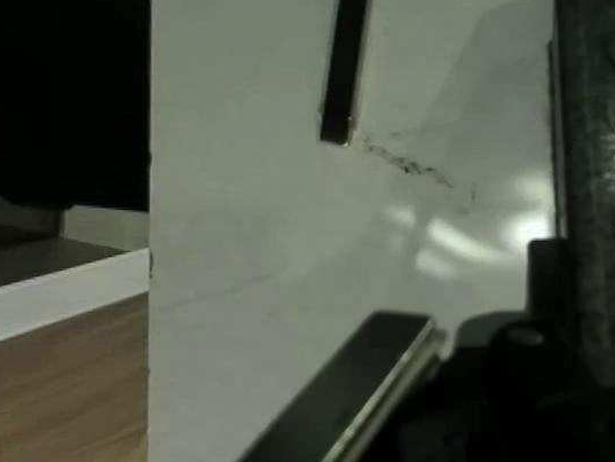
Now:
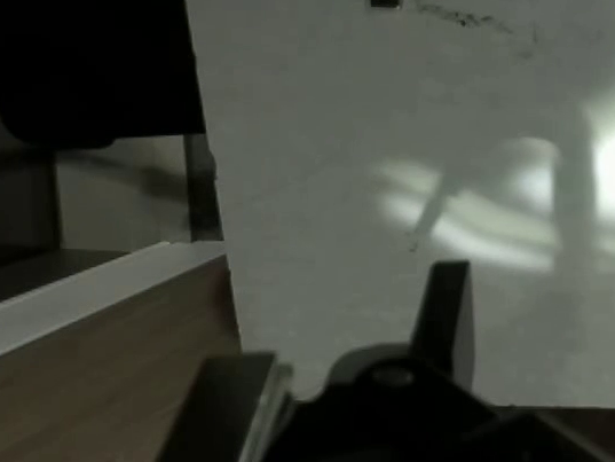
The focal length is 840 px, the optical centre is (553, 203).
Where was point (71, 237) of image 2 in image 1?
[70, 227]
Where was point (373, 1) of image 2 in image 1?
[323, 135]
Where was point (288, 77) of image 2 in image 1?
[233, 190]
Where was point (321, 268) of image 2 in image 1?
[240, 380]
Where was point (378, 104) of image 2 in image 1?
[316, 232]
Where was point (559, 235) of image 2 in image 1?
hidden
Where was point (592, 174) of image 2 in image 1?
hidden
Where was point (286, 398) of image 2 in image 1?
on the gripper
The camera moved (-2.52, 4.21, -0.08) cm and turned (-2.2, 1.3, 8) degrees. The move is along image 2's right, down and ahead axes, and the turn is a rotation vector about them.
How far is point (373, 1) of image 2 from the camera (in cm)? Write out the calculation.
Same point in image 1: (323, 135)
Lens distortion: small
Without the rotation = (323, 135) rotated by (2.2, -1.3, -8) degrees = (292, 136)
Shift in y = 136 − 1 = 135 px
Pixels from centre = 136 − 203 = -67 px
Depth = (focal length × move down − pixels from centre × move ahead) / shift = (840 × 4.21 − (-67) × (-0.08)) / 135 = (3536.4 − 5.36) / 135 = 3531.04 / 135 = 26.2 cm
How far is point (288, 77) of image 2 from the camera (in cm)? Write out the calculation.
Same point in image 1: (233, 190)
Lens distortion: small
Without the rotation = (233, 190) rotated by (2.2, -1.3, -8) degrees = (210, 204)
Shift in y = 204 − 77 = 127 px
Pixels from centre = 204 − 203 = 1 px
Depth = (focal length × move down − pixels from centre × move ahead) / shift = (840 × 4.21 − 1 × (-0.08)) / 127 = (3536.4 − (-0.08)) / 127 = 3536.48 / 127 = 27.8 cm
